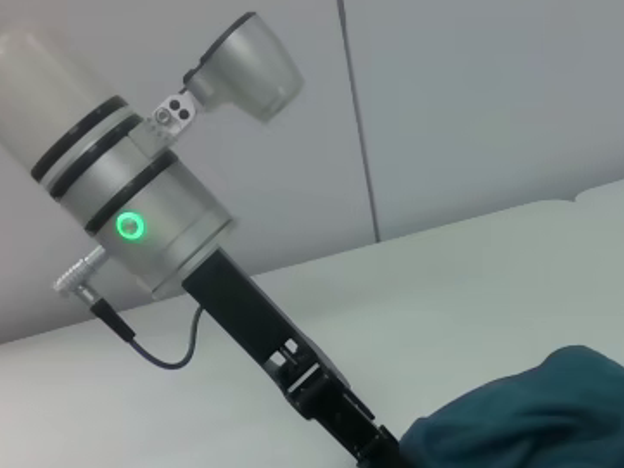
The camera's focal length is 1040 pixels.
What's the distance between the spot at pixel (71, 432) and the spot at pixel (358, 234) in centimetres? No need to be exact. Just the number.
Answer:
33
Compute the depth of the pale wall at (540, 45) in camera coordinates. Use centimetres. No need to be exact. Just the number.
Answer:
90
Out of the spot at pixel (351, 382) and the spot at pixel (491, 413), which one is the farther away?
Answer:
spot at pixel (351, 382)
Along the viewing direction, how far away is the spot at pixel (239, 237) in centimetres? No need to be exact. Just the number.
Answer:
88
